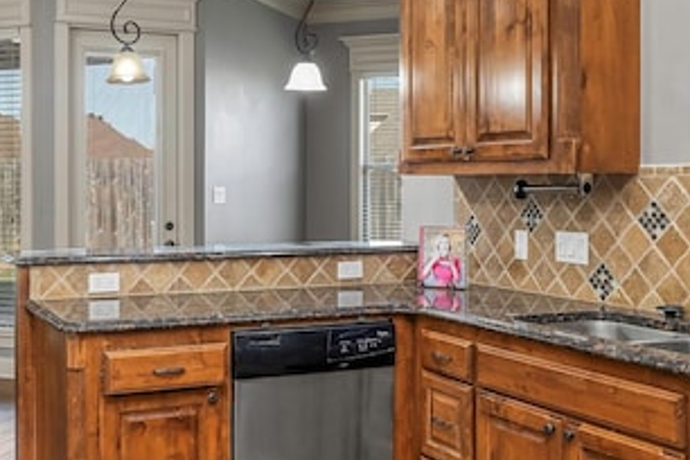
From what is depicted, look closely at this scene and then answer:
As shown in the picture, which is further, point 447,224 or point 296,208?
point 296,208

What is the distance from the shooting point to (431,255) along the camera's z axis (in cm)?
372

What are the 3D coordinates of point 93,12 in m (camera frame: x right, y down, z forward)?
(-1.76, -1.52, 5.87)

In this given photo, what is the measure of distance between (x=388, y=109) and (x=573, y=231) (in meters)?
4.89

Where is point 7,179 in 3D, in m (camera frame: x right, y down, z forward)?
(-2.39, -0.36, 5.94)

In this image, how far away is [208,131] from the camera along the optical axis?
6.37 meters

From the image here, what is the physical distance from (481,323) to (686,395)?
2.43 ft

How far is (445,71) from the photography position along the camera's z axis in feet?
11.2

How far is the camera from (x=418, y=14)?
3.53 m

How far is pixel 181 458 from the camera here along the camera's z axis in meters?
2.79

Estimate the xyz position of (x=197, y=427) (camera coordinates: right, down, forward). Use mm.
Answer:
(-482, 639, 2809)

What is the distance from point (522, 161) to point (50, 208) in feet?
12.5

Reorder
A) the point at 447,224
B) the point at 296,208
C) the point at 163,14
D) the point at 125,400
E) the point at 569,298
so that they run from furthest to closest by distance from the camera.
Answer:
the point at 296,208
the point at 163,14
the point at 447,224
the point at 569,298
the point at 125,400

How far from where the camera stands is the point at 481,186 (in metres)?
3.77

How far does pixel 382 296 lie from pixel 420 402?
0.45 m

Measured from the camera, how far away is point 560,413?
8.43ft

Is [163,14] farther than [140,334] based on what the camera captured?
Yes

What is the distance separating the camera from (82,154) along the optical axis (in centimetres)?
591

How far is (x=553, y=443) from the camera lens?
8.52 feet

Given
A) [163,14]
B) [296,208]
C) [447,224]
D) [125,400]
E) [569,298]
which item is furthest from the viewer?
[296,208]

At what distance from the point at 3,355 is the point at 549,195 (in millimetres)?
4208

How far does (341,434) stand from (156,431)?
0.66 meters

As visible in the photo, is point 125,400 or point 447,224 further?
point 447,224
